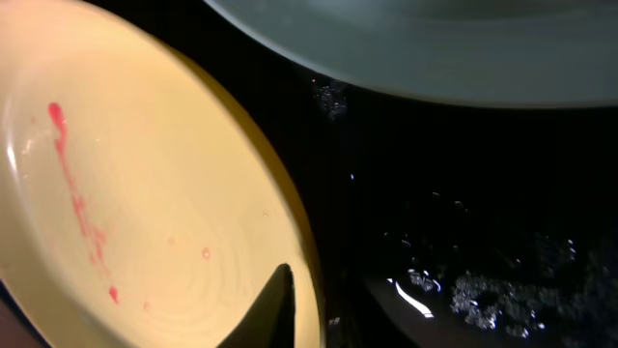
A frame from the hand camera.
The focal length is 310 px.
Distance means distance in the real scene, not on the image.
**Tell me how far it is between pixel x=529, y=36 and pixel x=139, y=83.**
roughly 12.1 centimeters

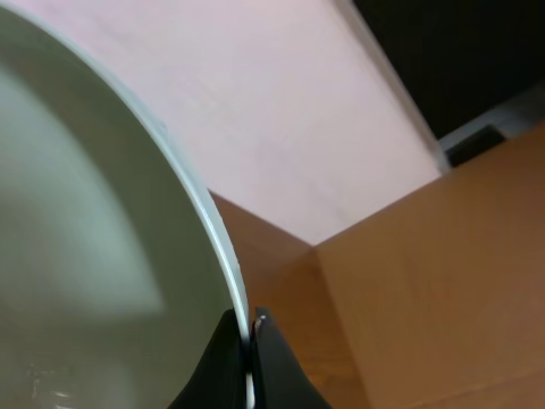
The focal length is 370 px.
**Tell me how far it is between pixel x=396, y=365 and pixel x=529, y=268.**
roughly 32.0 centimeters

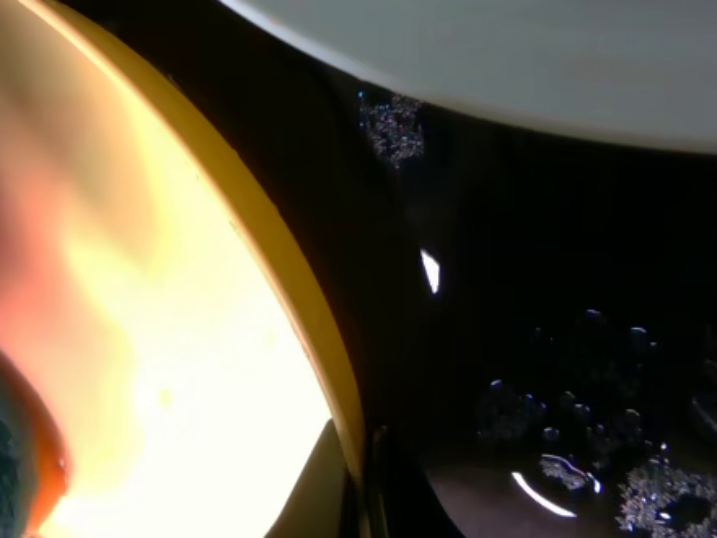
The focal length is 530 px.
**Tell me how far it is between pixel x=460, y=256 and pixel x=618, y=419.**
roughly 3.4 centimeters

